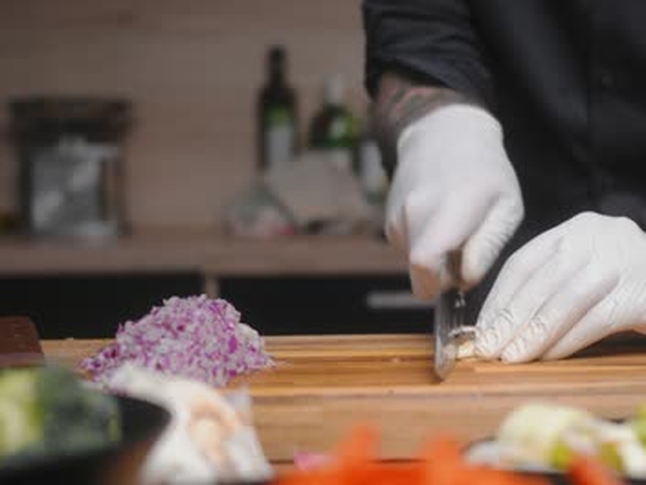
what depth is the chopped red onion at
1.32 meters.
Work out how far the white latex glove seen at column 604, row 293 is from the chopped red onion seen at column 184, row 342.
0.29 meters.
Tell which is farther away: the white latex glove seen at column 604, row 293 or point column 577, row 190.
Point column 577, row 190.
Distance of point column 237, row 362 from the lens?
1.36 meters.
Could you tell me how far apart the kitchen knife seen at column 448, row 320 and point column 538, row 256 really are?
0.08 meters.
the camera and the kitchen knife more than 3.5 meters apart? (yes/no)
No.
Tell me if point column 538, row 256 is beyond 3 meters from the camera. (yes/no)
No.
